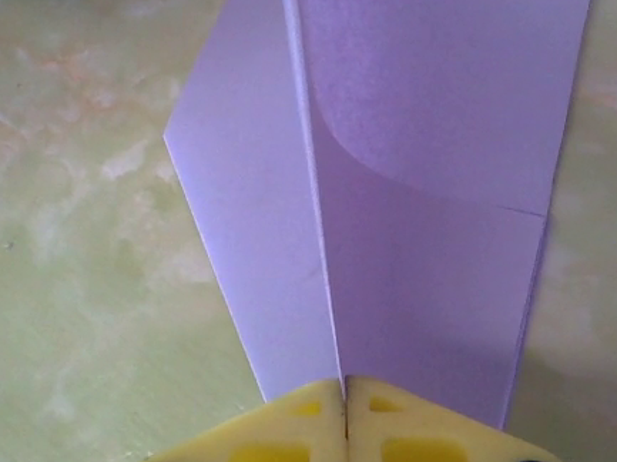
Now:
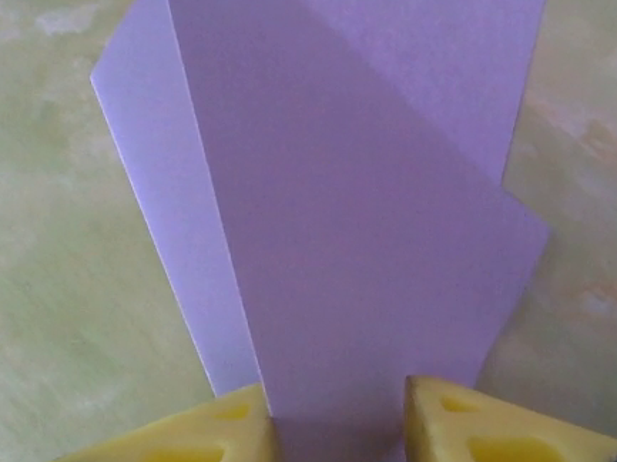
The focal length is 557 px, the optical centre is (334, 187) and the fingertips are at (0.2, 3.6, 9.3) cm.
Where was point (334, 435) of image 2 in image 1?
out of view
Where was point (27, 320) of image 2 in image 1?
[140, 446]
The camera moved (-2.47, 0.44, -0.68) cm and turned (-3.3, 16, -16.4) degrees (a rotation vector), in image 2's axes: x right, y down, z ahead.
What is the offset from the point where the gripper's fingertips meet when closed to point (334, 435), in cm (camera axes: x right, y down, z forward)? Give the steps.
Same point in image 1: out of view, so can't triangulate
Estimated depth ≈ 8.6 cm
Right of the camera = (x - centre x) · depth / focal length = (334 - 334) · 8.6 / 557 = 0.0 cm
Down from the camera = (y - centre y) · depth / focal length = (435 - 187) · 8.6 / 557 = 3.8 cm
From the fingertips = (right, down, depth) - fingertips = (0.0, 3.8, 8.6) - (0.2, 3.6, 9.3) = (-0.2, 0.2, -0.7) cm
Would closing now pinch that exact spot? yes
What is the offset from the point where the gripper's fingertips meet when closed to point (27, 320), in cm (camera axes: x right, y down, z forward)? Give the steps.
Same point in image 1: (140, 446)
Lens distortion: small
Corrected for the turn = (140, 446) rotated by (3.3, -16, 16.4) degrees = (-125, 351)
Parallax in x = -125 - 27 = -152 px
Pixels from centre = -125 - 334 = -459 px
Depth = (focal length · move right - pixels from centre · move ahead) / parallax = (557 · (-2.47) - (-459) · (-0.68)) / (-152) = (-1375.79 - 312.12) / (-152) = -1687.91 / (-152) = 11.1 cm
Right of the camera = (x - centre x) · depth / focal length = (27 - 334) · 11.1 / 557 = -6.1 cm
Down from the camera = (y - centre y) · depth / focal length = (320 - 187) · 11.1 / 557 = 2.7 cm
From the fingertips = (right, down, depth) - fingertips = (-6.1, 2.7, 11.1) - (0.2, 3.6, 9.3) = (-6.3, -0.9, 1.8) cm
Would closing now pinch that exact spot? no
